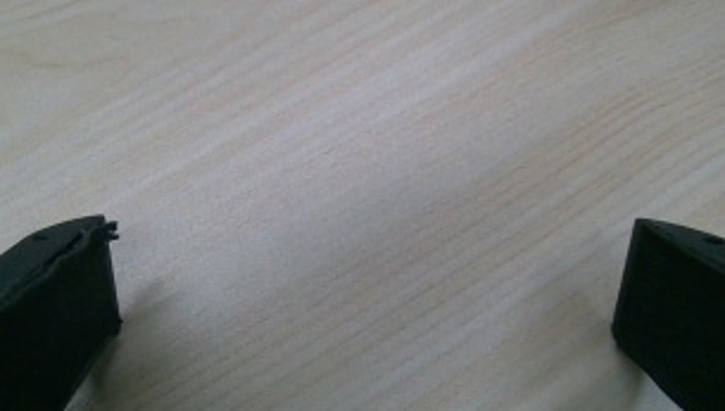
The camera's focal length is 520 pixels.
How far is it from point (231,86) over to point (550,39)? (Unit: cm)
8.0
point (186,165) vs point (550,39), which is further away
point (550,39)
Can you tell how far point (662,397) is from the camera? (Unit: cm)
9.7
